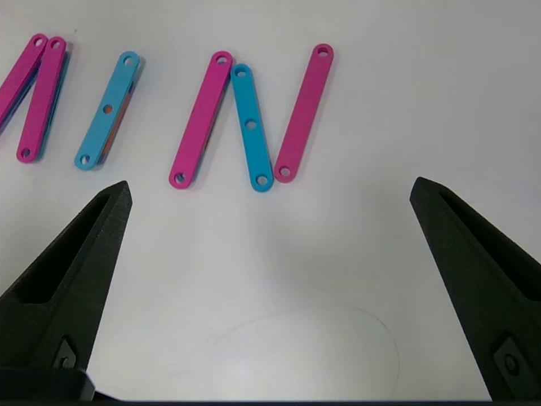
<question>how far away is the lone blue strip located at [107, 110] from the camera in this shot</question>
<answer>approx. 323 mm</answer>
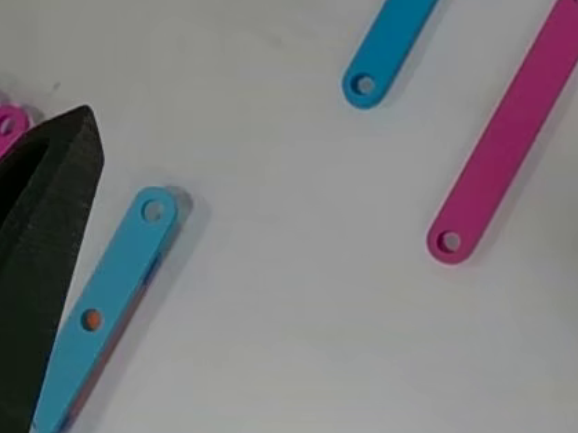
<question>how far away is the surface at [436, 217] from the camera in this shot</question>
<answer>approx. 353 mm</answer>
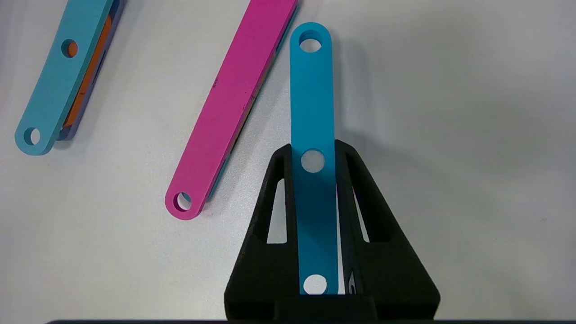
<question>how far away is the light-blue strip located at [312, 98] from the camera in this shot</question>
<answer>approx. 127 mm</answer>
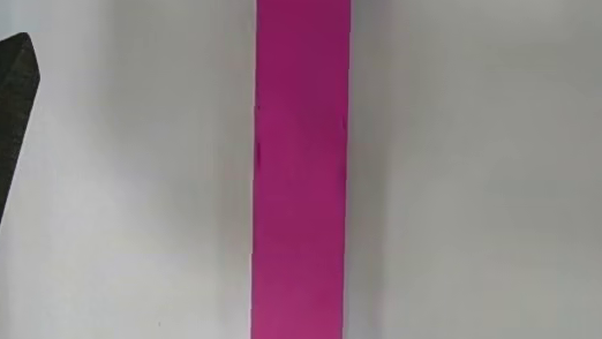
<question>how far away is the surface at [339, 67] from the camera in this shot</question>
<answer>approx. 156 mm</answer>
